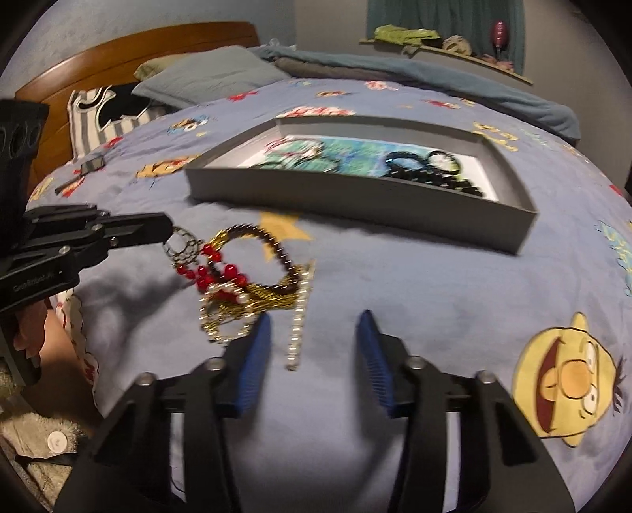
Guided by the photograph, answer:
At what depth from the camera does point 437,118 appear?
411mm

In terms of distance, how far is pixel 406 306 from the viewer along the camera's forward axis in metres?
0.122

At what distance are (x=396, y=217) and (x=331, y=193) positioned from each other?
0.150 ft

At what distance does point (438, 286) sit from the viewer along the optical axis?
0.404 feet

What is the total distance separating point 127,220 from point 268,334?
10.3cm

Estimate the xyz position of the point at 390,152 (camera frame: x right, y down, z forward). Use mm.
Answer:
(92, -126, 257)

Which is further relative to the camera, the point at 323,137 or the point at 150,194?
the point at 323,137

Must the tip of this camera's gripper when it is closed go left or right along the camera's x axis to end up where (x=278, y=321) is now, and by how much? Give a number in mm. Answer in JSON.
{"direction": "left", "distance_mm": 21}

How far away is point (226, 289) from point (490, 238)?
0.173 meters

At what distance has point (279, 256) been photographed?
0.160 metres

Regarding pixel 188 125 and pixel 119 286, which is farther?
pixel 188 125

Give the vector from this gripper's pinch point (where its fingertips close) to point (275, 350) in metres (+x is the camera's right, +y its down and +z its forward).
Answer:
(-0.022, 0.015, 0.001)

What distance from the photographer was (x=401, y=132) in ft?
0.874

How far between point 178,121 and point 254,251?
1.985 ft

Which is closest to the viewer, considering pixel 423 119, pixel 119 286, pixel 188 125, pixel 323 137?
pixel 119 286

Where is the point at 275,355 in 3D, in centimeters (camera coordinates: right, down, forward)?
(-2.1, 5.4, 12.8)

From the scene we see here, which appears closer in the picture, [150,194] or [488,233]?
[488,233]

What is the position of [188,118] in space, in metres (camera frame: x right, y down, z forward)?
(-0.335, -0.381, 0.515)

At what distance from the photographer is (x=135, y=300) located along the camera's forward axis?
0.155 m

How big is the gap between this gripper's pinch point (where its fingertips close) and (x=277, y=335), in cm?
2.3

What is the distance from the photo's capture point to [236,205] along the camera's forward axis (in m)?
0.199

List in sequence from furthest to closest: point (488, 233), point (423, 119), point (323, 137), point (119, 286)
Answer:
point (423, 119), point (323, 137), point (119, 286), point (488, 233)

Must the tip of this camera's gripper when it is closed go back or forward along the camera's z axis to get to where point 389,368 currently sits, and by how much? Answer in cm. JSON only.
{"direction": "back", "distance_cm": 5.2}

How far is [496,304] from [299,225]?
14.0 cm

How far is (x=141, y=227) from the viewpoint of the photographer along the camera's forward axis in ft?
0.377

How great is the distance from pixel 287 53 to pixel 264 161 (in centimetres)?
126.2

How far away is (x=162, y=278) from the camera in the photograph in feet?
0.539
